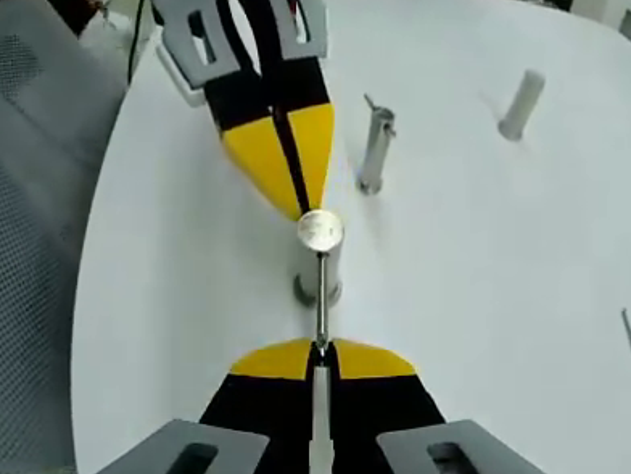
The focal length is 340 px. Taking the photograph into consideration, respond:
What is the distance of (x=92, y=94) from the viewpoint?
0.843 feet

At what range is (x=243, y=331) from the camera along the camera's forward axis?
179mm

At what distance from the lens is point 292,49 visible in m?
0.13

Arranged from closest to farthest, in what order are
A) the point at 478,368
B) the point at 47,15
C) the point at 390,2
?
1. the point at 478,368
2. the point at 47,15
3. the point at 390,2

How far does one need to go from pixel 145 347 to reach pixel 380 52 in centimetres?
35.5

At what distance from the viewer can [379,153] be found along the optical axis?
198mm

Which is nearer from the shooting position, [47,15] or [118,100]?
[47,15]

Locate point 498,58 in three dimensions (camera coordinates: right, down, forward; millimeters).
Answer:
(237, -217, 348)

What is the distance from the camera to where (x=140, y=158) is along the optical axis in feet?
0.80

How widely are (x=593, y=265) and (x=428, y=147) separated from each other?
6.55 inches

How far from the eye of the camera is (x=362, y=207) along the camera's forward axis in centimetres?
22.4

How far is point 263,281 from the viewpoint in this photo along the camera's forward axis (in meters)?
0.20

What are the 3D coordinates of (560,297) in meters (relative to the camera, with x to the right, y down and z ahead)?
(0.166, 0.047, 0.188)

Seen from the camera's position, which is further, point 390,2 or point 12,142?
point 390,2

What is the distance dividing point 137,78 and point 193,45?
25.6cm

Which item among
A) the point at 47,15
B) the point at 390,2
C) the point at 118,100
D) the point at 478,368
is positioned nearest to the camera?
the point at 478,368

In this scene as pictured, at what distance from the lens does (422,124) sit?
26.9 cm

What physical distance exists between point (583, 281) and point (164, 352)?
278 mm

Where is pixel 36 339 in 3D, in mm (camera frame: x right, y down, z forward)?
(-183, 77, 165)

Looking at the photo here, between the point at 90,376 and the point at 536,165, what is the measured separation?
364 millimetres

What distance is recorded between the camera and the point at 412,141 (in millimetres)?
259

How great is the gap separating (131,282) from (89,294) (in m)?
0.03

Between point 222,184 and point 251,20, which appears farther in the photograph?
point 222,184
